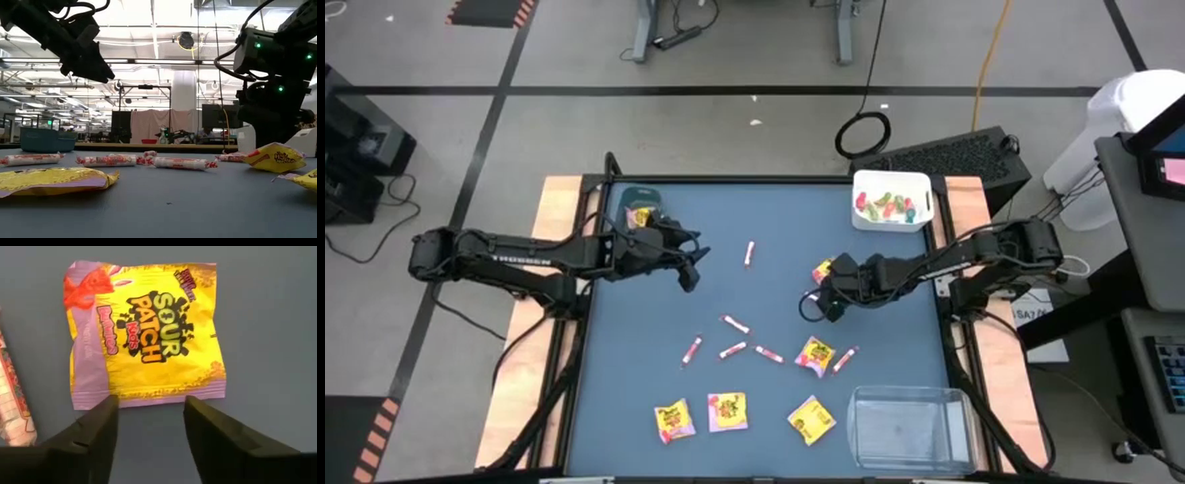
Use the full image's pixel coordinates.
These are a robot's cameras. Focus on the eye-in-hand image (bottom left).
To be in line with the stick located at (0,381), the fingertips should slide 2.8in to the left.
